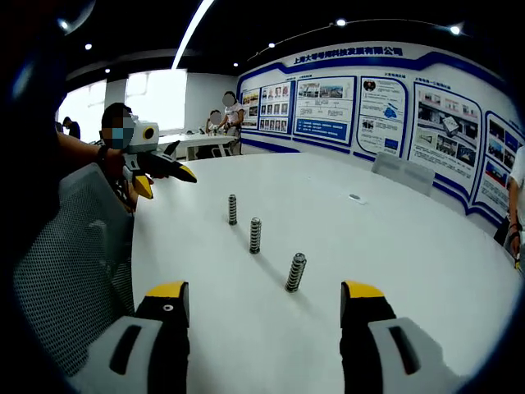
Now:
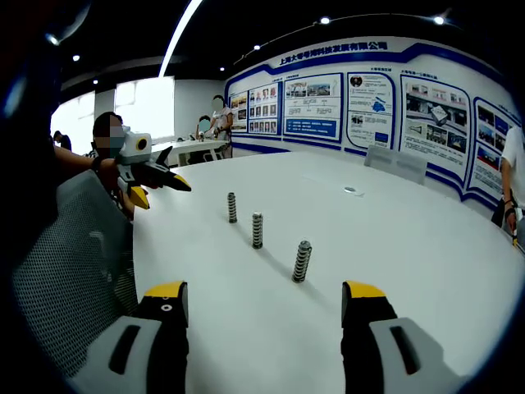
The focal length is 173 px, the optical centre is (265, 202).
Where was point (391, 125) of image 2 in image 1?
[402, 133]
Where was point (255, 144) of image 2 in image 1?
[264, 141]
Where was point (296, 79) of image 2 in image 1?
[309, 79]
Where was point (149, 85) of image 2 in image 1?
[161, 77]
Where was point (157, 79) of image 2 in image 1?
[170, 71]
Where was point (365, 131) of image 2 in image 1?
[375, 137]
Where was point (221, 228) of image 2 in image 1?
[220, 230]
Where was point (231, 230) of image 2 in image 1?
[231, 232]
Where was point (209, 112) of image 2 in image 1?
[220, 107]
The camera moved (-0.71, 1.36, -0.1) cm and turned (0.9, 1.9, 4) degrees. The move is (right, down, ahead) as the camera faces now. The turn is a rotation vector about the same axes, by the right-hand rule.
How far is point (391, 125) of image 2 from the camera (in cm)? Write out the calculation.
In image 1: (402, 133)
Lens distortion: too large to triangulate
Depth ≈ 149.8 cm
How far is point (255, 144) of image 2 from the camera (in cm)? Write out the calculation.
In image 1: (264, 141)
Lens distortion: small
With the camera's turn undone = (264, 141) rotated by (-0.9, -1.9, -4) degrees = (254, 144)
Disparity in x = 254 - 255 = -1 px, too small to triangulate
Depth ≈ 366.0 cm
